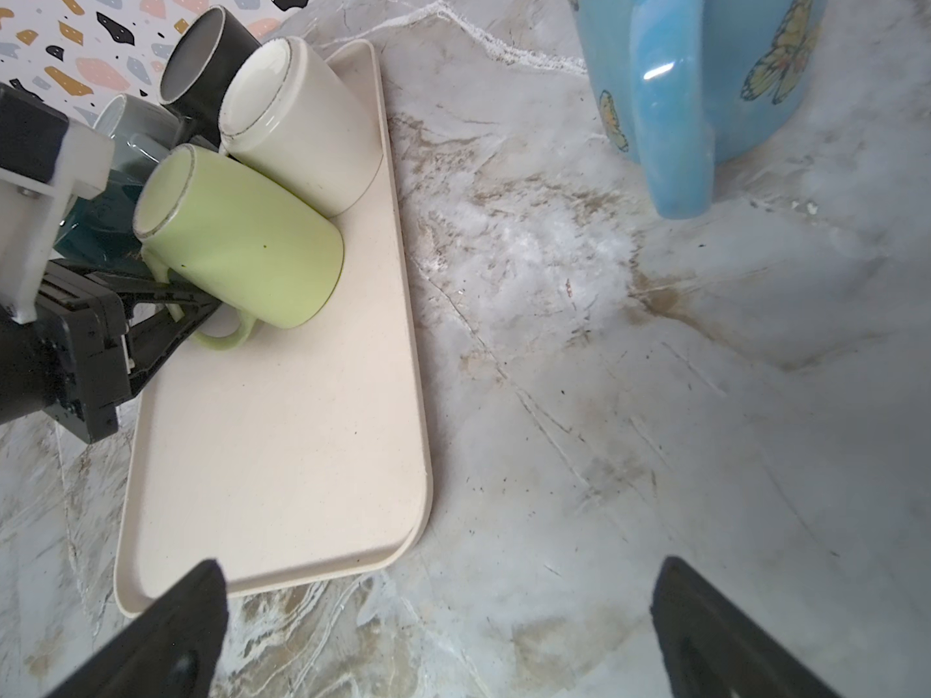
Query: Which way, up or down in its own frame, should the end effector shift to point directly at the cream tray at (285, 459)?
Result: In the gripper frame, pointing straight at the cream tray at (285, 459) requires the gripper to move down.
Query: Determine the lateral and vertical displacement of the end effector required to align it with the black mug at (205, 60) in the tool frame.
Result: The move is 0.163 m left and 0.109 m up.
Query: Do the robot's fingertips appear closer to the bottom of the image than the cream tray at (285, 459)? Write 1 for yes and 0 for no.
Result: 1.
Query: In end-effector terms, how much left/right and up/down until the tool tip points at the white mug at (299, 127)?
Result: Jog 0.090 m left and 0.073 m up.
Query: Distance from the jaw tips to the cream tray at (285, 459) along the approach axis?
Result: 0.153 m forward.
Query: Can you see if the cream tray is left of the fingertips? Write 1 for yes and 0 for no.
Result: 1
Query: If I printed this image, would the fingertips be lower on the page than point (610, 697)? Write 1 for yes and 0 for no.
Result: 0.
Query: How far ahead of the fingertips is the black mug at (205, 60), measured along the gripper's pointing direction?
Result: 0.278 m more.
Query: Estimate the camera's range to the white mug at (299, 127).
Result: I'd say 0.268 m.
